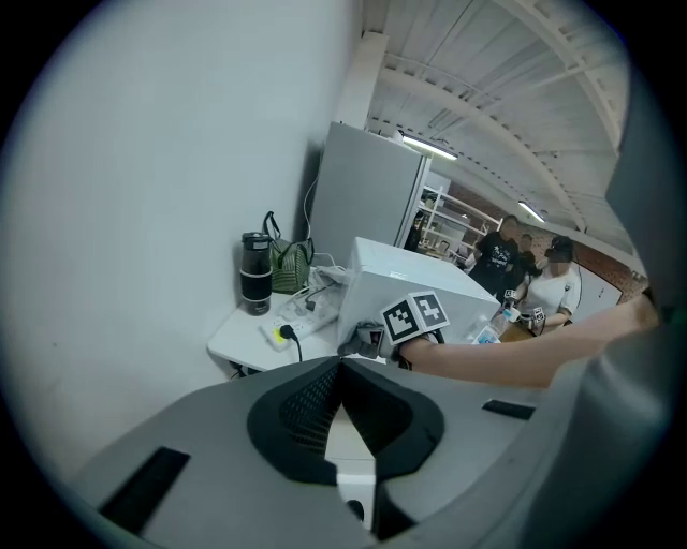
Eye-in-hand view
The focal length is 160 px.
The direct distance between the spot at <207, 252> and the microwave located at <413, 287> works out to 47.4cm.
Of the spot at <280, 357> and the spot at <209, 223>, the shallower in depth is the spot at <209, 223>.
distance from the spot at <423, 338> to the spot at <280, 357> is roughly 33.9cm
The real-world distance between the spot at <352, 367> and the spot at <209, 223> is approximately 38.2cm.
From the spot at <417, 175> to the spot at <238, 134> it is 79.8cm.
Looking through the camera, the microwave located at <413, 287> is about 36.6cm away.
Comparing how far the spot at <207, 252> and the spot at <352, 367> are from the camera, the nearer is the spot at <352, 367>.
